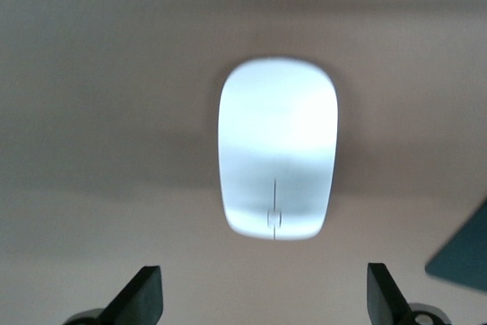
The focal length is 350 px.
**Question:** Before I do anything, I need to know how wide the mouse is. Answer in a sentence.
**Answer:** A gripper closing on the mouse needs an opening of about 6.0 centimetres.

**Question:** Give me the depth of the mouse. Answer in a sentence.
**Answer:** From where the picture was taken, the mouse is about 16.8 centimetres away.

